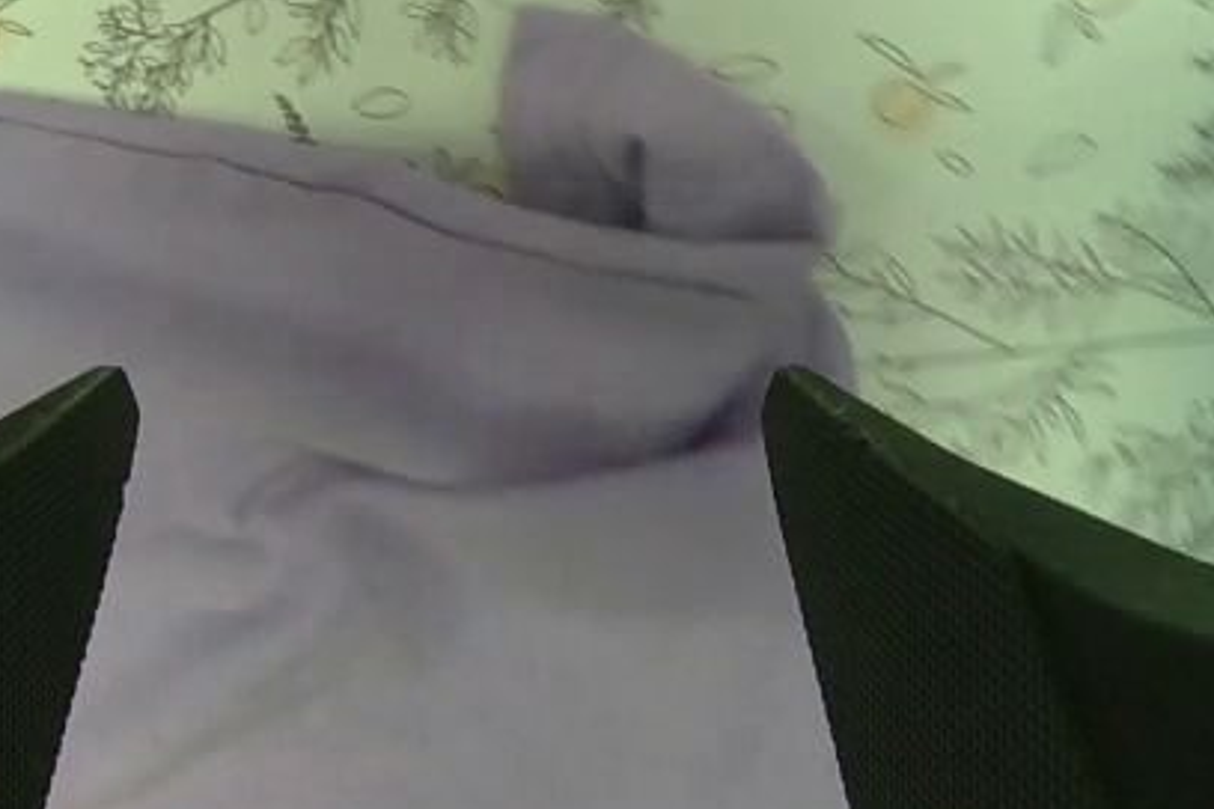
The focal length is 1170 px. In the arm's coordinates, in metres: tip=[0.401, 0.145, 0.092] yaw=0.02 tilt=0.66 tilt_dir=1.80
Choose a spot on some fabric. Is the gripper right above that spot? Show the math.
Fabric: pixel (450, 667)
Going straight down, the gripper lands at: (518, 251)
Error right in the image ≈ -0.014 m
Error up in the image ≈ -0.093 m
Image right, in the arm's axes = (cos(yaw), sin(yaw)) = (cos(0.02), sin(0.02)) = (1.000, 0.020)
Image up, in the arm's axes = (-sin(yaw), cos(yaw)) = (-0.020, 1.000)
Move = error right × image right + error up × image up = -0.014 × (1.000, 0.020) + (-0.093) × (-0.020, 1.000) = (-0.012, -0.093) m
Goal = tip + move = (0.401, 0.145) + (-0.012, -0.093) = (0.389, 0.052) m
Length of the move = √((-0.012)² + (-0.093)²) = 0.094 m
Lined up (within 0.02 m)? 0.094 ≥ 0.02, so no
